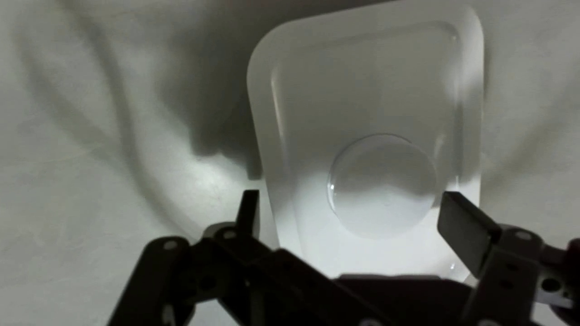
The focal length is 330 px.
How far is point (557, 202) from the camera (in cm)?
22.1
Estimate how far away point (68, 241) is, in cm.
18.7
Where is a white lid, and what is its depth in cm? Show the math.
Location: (371, 117)
Endpoints: (256, 134), (480, 140)
Size in pixels = sqrt((480 - 256)**2 + (140 - 134)**2) = 224 px
Real size ~ 12.7 cm
Depth = focal length * real size / size in pixels = 330 * 12.7 / 224 = 18.7 cm
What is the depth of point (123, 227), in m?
0.19
